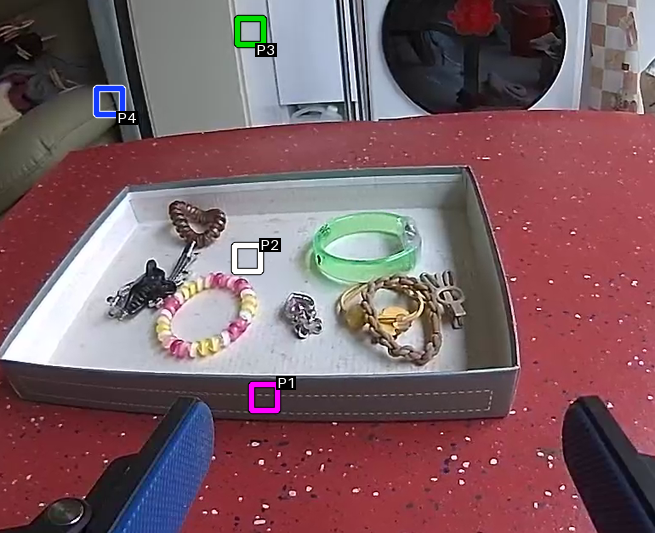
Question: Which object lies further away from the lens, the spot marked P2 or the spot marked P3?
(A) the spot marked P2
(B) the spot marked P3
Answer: B

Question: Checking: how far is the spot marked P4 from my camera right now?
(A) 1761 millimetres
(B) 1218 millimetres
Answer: B

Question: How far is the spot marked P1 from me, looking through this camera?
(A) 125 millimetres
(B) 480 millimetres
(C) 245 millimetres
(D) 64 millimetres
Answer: C

